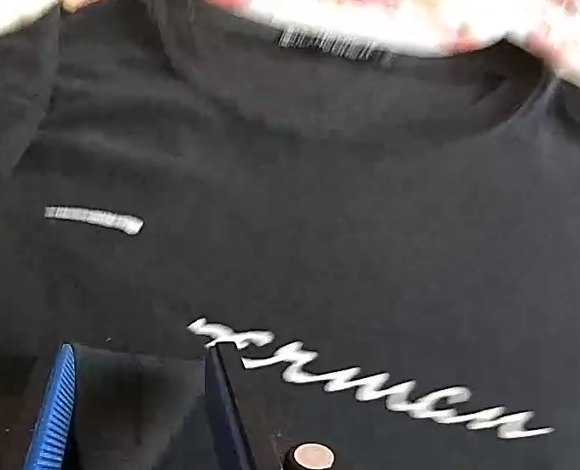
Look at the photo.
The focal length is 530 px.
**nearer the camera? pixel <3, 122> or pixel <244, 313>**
Pixel <244, 313>

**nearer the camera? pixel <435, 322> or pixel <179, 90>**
Pixel <435, 322>

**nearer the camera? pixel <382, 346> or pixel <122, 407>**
Pixel <122, 407>

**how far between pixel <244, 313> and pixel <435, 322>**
58 millimeters

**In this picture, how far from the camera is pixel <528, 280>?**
169 millimeters

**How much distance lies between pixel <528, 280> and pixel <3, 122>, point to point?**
206 millimeters

